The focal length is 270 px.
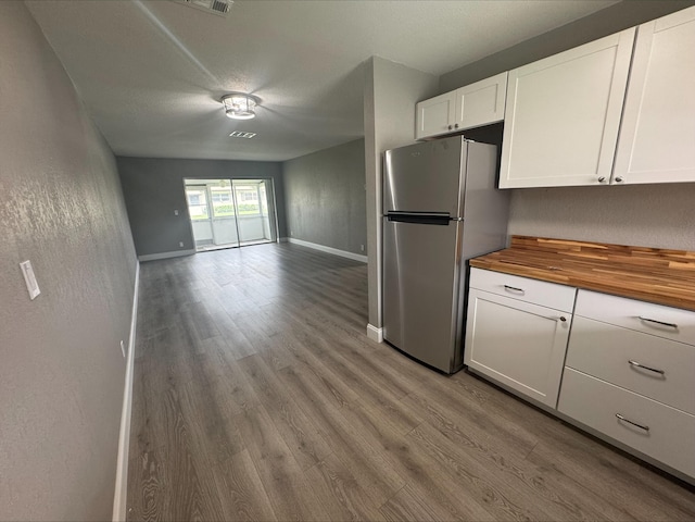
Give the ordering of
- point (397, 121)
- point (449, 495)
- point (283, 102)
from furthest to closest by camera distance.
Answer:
1. point (283, 102)
2. point (397, 121)
3. point (449, 495)

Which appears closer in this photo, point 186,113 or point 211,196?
point 186,113

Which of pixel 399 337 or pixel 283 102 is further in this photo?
pixel 283 102

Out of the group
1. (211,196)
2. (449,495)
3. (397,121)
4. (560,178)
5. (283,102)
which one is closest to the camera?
(449,495)

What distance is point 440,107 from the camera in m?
2.21

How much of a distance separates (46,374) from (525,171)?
2.49 m

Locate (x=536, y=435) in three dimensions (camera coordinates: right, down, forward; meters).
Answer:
(1.08, 1.00, 1.57)

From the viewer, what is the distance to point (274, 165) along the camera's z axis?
26.4ft

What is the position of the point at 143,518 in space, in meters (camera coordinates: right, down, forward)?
(-0.91, 1.15, 1.23)

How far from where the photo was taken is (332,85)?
2.65m

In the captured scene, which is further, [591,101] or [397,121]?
[397,121]

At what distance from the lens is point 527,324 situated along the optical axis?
5.49ft

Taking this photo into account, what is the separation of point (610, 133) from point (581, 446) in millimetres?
1690

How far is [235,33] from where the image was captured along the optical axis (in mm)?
1757

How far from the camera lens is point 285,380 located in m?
2.13

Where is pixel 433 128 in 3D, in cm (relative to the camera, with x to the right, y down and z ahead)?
(72, -110, 230)

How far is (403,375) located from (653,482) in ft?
4.35

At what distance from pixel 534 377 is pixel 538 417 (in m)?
0.25

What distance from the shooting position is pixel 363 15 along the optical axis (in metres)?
1.63

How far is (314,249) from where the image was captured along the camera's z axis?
726cm

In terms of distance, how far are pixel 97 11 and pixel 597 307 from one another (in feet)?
10.2

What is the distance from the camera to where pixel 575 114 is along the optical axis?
5.12 feet

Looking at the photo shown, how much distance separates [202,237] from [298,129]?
17.2ft
